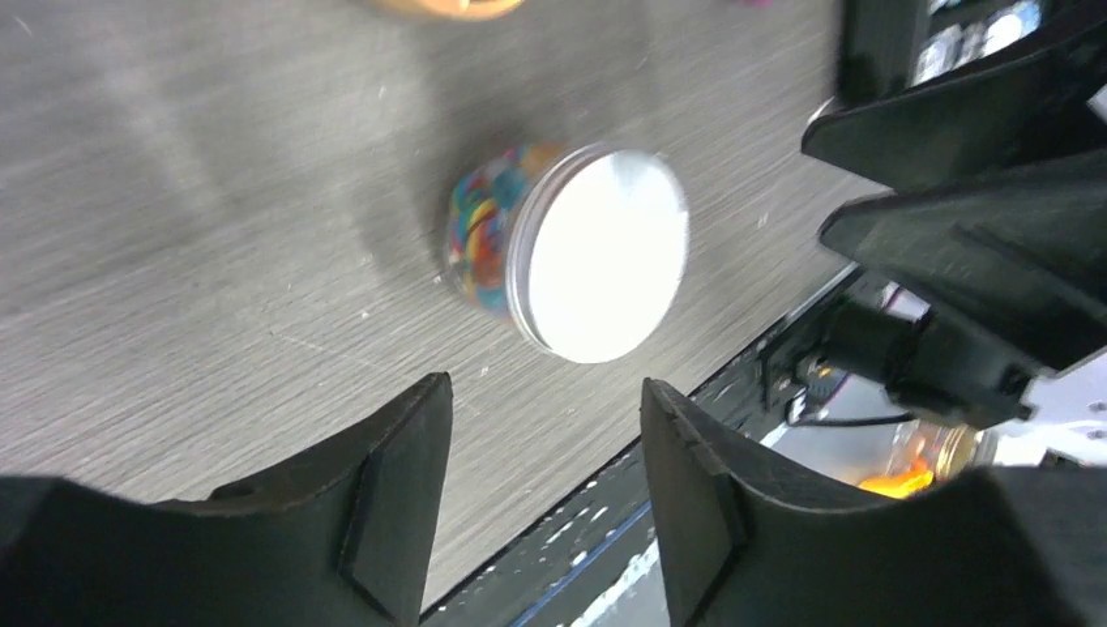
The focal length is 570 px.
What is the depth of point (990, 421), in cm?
38.6
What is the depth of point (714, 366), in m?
0.417
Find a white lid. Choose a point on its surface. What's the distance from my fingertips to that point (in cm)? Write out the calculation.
Where the fingertips would meet: at (544, 385), depth: about 14.9 cm
White lid: at (608, 254), depth: about 20.8 cm
Forward = object depth - fingertip depth = 20.8 - 14.9 = 5.9 cm
Right of the fingertips: about 2.3 cm
Down from the fingertips: about -4.1 cm
Total distance = sqrt(forward^2 + right^2 + down^2) = sqrt(5.9^2 + 2.3^2 + (-4.1)^2) = 7.5 cm
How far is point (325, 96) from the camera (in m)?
0.196
